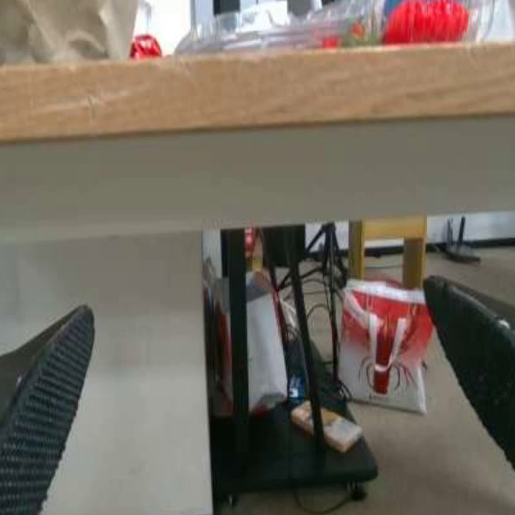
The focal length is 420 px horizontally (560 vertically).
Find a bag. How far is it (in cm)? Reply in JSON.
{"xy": [385, 319], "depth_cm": 134.1}
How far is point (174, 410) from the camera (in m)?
0.904
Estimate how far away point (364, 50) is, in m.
0.158
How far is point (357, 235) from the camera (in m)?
2.125
